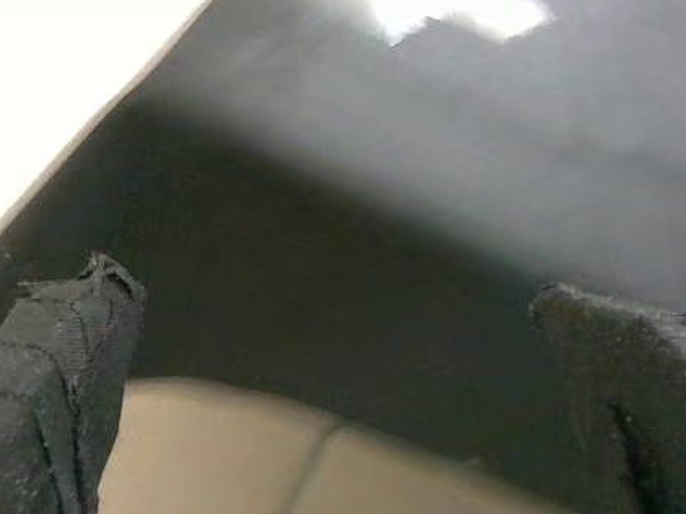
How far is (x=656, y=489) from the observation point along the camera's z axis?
0.08m

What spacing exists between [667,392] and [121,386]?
70mm

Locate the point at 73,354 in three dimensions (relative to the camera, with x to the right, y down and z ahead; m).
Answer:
(-0.031, 0.011, 0.073)

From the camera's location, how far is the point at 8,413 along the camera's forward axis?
0.203 feet

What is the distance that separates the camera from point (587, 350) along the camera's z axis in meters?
0.09

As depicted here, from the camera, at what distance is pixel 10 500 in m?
0.06

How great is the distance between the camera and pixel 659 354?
2.91 inches

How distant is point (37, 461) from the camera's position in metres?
0.07

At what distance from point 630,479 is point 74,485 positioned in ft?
0.21

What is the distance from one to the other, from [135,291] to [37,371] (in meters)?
0.03

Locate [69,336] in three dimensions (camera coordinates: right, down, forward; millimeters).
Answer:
(-31, 9, 74)

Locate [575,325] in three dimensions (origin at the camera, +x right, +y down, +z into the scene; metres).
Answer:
(0.033, 0.010, 0.096)

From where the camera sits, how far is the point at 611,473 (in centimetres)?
8.5

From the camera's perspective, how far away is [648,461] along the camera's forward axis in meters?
0.08

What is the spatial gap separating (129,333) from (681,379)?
0.07 meters

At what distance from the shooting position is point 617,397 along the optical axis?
85mm
